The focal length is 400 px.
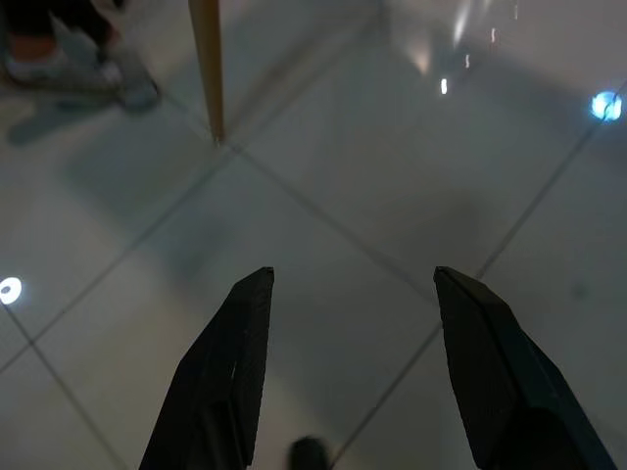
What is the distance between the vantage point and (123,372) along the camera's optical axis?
2.649 feet

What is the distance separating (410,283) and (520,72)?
1.818 feet

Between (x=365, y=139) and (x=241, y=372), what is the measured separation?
2.868ft

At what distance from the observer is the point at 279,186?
0.899 meters

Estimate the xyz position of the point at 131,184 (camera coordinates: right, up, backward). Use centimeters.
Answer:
(-42.6, 11.6, -95.4)

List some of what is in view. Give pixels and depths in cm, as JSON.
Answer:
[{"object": "table leg", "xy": [207, 70], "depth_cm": 74.2}]

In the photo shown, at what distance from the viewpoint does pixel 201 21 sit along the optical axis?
0.629m

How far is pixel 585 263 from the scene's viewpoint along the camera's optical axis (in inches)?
30.64

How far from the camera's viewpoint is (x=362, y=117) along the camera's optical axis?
3.035 ft

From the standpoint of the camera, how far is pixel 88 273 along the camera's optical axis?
0.890 metres

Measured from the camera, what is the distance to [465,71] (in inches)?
36.47

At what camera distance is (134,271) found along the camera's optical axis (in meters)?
0.875

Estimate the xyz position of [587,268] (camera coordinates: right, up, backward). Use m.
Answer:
(0.537, -0.068, -0.776)

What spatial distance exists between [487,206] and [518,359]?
2.663 ft
